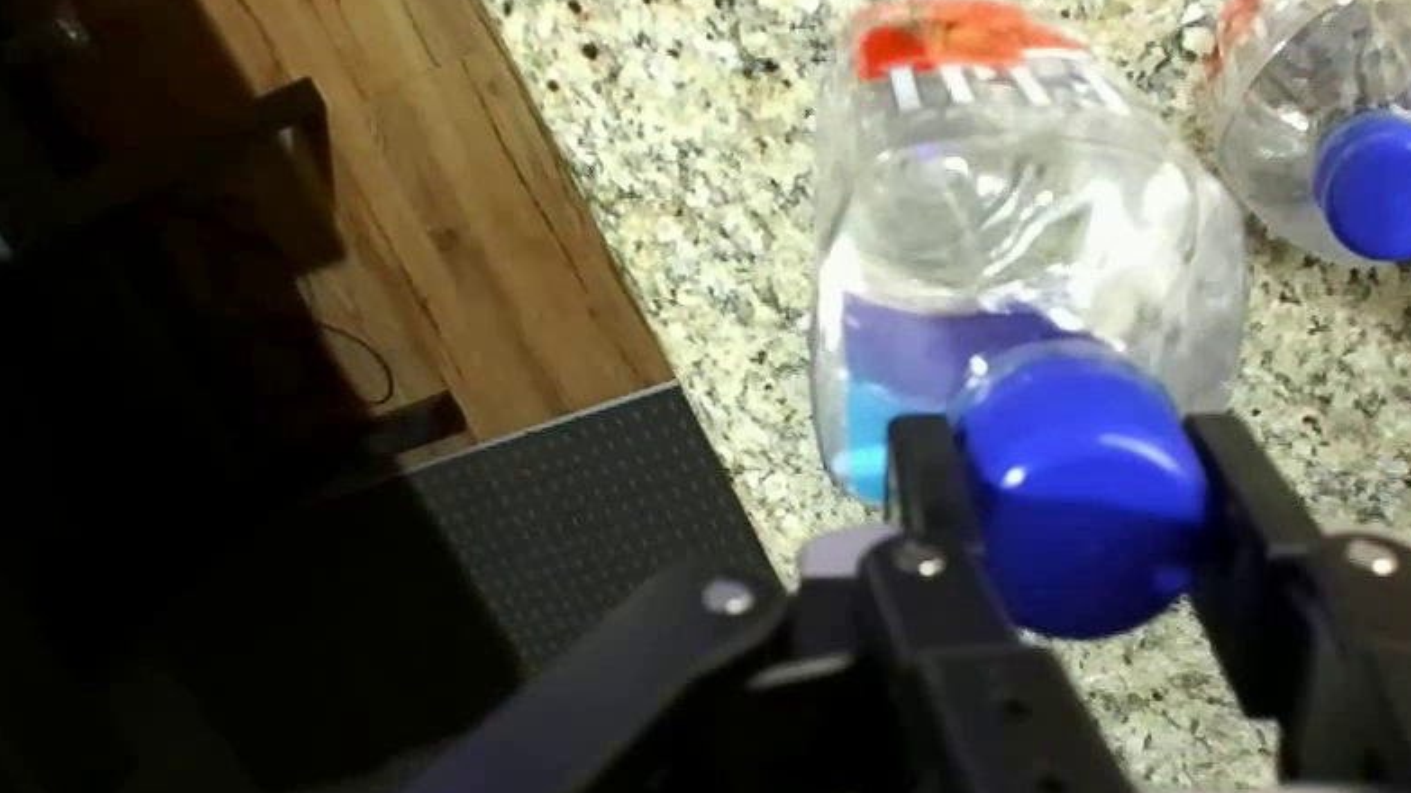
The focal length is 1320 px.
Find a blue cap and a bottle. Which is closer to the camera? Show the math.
Blue cap: pixel (1386, 179), depth ≈ 29.5 cm
Bottle: pixel (1026, 224), depth ≈ 20.1 cm
Comparison: 20.1 < 29.5
Closer to the camera: bottle
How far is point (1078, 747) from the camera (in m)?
0.094
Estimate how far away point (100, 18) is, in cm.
147.4
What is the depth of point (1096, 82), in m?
0.227
